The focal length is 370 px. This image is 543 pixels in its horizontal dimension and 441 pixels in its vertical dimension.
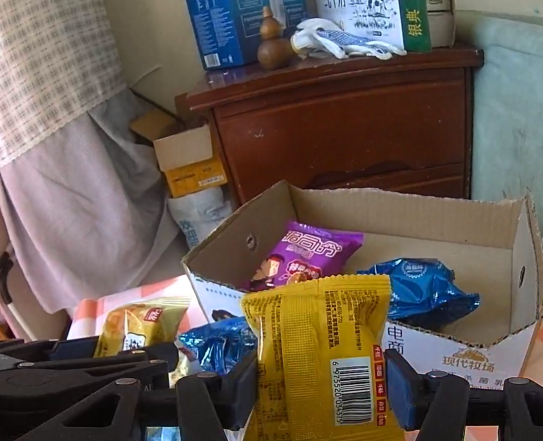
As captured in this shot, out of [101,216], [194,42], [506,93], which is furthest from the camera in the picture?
[194,42]

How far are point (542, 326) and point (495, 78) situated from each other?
16.33 inches

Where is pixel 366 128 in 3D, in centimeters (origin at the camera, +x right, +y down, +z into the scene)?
(15.3, -15.6, 58.9)

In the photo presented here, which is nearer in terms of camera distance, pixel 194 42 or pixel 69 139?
pixel 69 139

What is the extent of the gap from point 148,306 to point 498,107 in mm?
567

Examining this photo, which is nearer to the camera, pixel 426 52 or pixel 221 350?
pixel 221 350

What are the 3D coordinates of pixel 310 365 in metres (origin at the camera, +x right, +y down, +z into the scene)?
(0.012, 0.049, 0.119)

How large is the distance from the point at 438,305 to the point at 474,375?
57 millimetres

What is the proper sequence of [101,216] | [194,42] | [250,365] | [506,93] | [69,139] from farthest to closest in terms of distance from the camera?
[194,42], [101,216], [69,139], [506,93], [250,365]

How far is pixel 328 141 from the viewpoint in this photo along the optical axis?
0.601 meters

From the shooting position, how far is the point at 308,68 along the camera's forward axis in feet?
1.712

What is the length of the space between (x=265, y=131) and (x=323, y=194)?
0.203 m

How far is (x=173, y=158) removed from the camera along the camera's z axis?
72.9 cm

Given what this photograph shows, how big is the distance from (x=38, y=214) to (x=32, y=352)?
0.556 metres

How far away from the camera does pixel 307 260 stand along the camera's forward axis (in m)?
0.350

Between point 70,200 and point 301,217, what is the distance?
46.3 centimetres

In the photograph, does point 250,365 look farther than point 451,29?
No

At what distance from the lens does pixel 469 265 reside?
0.339 m

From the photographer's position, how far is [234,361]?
243 millimetres

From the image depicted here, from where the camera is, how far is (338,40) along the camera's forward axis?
0.549 meters

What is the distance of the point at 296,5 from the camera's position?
727mm

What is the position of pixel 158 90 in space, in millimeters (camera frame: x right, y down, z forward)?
(-309, -351, 929)

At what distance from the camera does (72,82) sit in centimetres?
58.1
